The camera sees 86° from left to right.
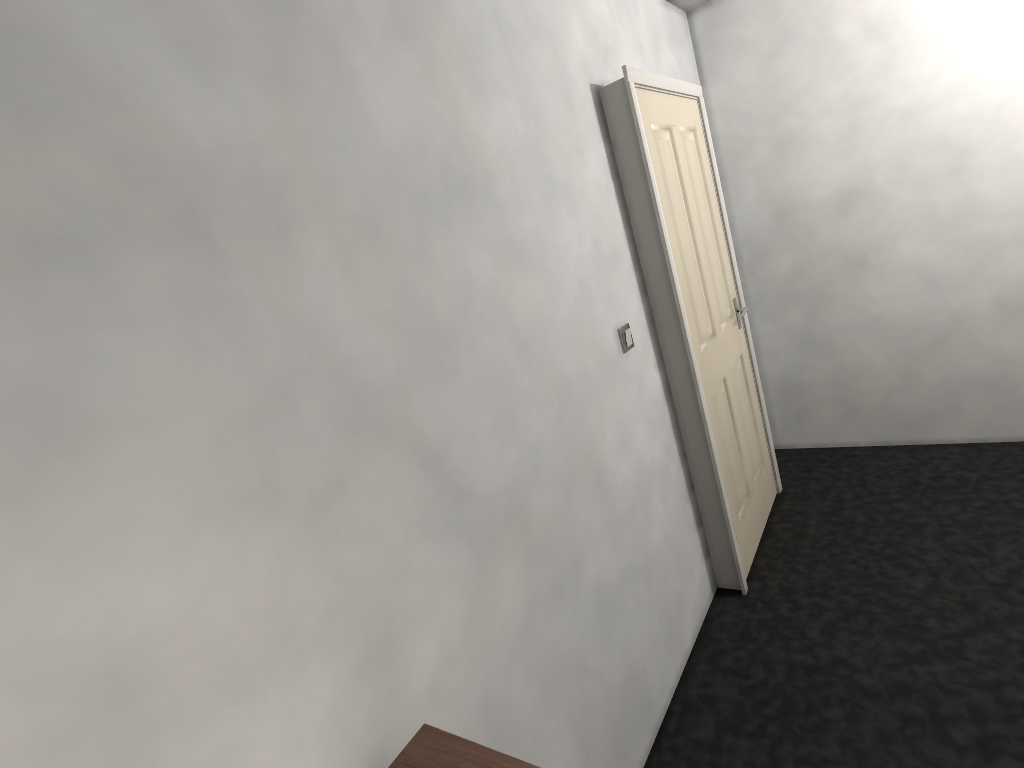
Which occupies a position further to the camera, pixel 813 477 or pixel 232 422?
pixel 813 477

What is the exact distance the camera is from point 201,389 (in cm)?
77.8

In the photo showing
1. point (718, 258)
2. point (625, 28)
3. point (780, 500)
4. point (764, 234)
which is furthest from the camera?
point (764, 234)

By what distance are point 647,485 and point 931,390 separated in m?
1.98

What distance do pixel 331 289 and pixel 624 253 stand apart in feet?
4.12

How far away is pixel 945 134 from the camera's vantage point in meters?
2.50

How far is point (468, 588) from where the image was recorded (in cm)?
116.0

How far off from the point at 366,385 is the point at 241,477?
272 mm

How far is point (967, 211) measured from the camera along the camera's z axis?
254.6 cm

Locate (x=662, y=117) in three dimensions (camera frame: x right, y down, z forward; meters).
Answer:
(0.574, -1.016, 2.107)

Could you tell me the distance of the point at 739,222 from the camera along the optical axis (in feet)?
10.11

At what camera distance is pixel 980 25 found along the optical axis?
2323 mm

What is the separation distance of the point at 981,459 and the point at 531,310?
8.535ft

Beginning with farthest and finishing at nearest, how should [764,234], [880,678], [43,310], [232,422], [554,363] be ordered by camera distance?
[764,234] → [880,678] → [554,363] → [232,422] → [43,310]

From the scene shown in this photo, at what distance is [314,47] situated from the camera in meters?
0.99

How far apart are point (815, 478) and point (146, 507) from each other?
3083 mm

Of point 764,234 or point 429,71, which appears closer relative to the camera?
point 429,71

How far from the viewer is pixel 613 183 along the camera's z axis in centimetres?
194.6

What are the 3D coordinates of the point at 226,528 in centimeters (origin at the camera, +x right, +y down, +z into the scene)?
(-40.6, 20.5, 78.5)

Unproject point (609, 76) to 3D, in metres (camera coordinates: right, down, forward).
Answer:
(0.356, -1.121, 2.016)

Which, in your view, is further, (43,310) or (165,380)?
(165,380)

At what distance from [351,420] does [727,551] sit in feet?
6.07

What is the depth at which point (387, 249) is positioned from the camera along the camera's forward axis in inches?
42.51
